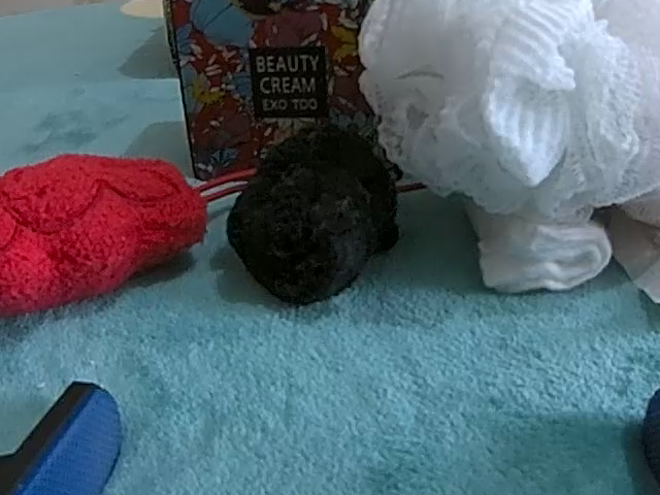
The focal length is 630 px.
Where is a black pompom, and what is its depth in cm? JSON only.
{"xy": [314, 222], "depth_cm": 13.7}
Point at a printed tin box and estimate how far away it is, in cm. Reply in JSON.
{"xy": [277, 57], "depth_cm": 17.9}
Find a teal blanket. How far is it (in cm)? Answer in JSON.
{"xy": [381, 474], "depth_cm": 10.2}
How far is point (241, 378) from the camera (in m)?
0.123
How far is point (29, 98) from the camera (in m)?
0.284
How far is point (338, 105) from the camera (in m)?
0.187
